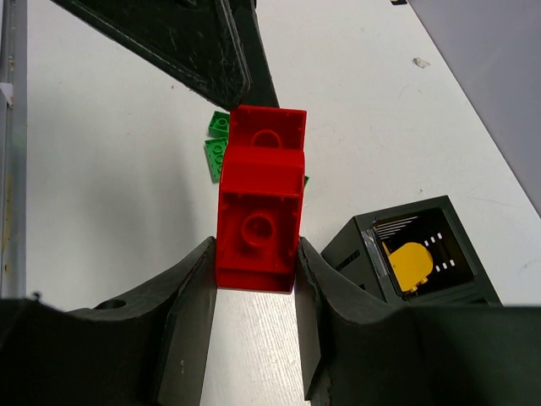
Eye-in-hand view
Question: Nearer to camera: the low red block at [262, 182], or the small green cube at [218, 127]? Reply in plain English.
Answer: Checking the low red block at [262, 182] against the small green cube at [218, 127], the one with less depth is the low red block.

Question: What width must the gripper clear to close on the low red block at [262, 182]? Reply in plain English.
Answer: Measured across, the low red block at [262, 182] comes to 1.2 inches.

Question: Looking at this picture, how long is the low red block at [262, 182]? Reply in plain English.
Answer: Physically, the low red block at [262, 182] is about 3.0 inches in length.

